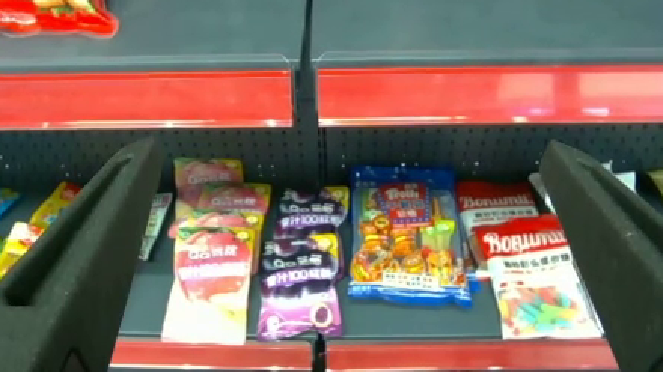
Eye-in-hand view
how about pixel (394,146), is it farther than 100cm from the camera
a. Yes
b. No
b
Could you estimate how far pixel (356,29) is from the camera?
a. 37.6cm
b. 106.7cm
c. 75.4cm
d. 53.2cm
a
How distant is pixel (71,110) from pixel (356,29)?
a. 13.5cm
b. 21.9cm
b
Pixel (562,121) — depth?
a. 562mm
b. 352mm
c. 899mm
b
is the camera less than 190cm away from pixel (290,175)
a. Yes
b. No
a
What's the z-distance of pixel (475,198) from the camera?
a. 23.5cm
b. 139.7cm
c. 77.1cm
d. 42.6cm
c
